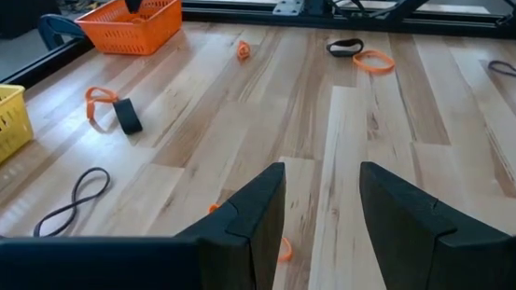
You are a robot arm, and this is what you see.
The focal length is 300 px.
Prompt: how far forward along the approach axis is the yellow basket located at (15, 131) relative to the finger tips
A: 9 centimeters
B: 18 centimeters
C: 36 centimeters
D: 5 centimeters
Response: B: 18 centimeters

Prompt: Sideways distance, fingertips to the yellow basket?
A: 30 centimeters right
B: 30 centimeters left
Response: B: 30 centimeters left

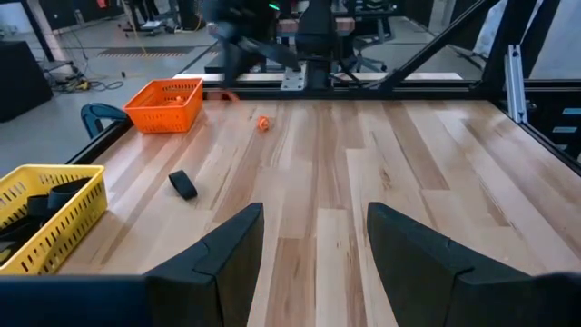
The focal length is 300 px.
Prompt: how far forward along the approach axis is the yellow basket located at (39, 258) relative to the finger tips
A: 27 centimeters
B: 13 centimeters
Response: B: 13 centimeters

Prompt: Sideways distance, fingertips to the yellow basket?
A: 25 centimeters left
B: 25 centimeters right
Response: A: 25 centimeters left

